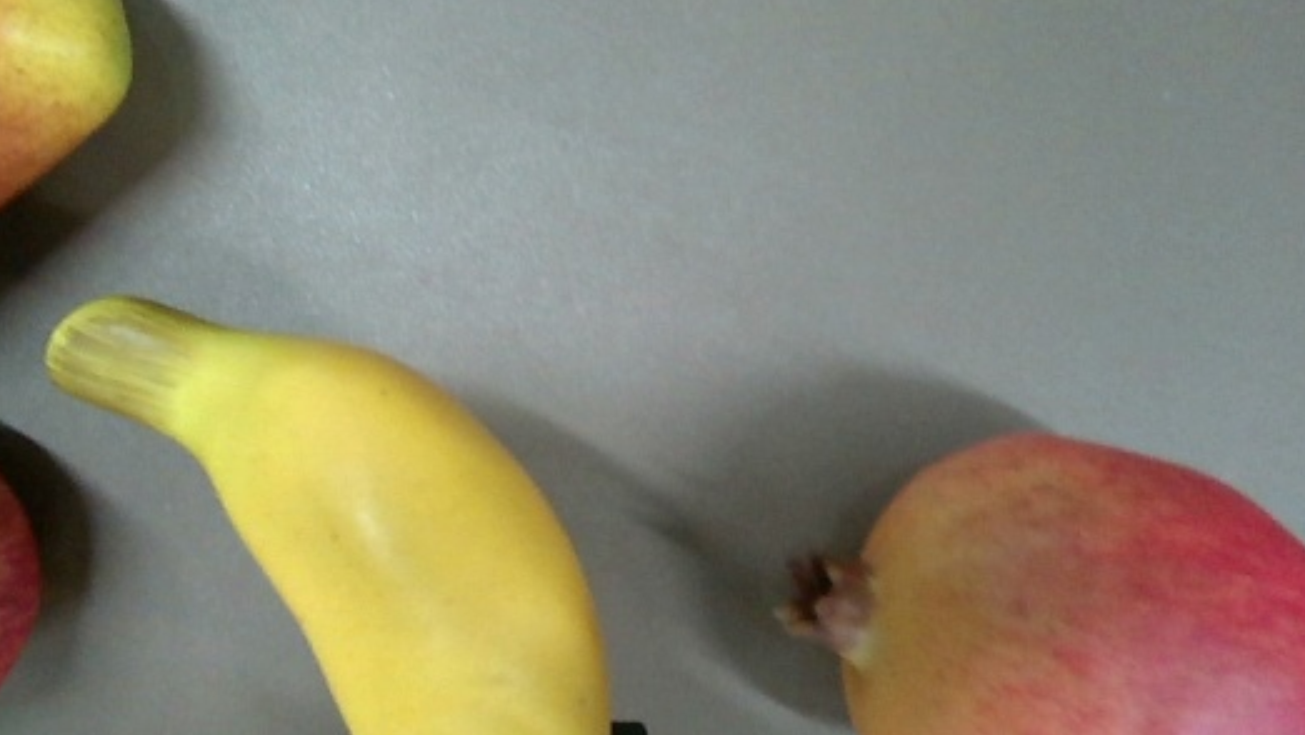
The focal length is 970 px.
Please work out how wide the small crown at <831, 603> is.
~1.4 cm.

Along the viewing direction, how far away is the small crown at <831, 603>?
~15.9 cm.

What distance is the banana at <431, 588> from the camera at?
~12.1 cm.

